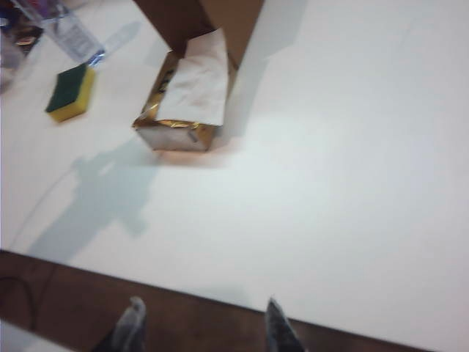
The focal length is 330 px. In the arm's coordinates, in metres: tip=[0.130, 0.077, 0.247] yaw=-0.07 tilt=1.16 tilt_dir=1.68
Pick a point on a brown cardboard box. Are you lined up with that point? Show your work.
Brown cardboard box: at (179, 20)
Where the gripper would land, going straight down: below the image
Error right in the image ≈ -0.130 m
Error up in the image ≈ 0.387 m
Image right, in the arm's axes = (cos(yaw), sin(yaw)) = (cos(-0.07), sin(-0.07)) = (0.998, -0.070)
Image up, in the arm's axes = (-sin(yaw), cos(yaw)) = (0.070, 0.998)
Move = error right × image right + error up × image up = -0.130 × (0.998, -0.070) + 0.387 × (0.070, 0.998) = (-0.103, 0.395) m
Target = tip + move = (0.130, 0.077) + (-0.103, 0.395) = (0.027, 0.472) m
Length of the move = √((-0.103)² + 0.395²) = 0.408 m
Lined up (within 0.02 m)? 0.408 ≥ 0.02, so no
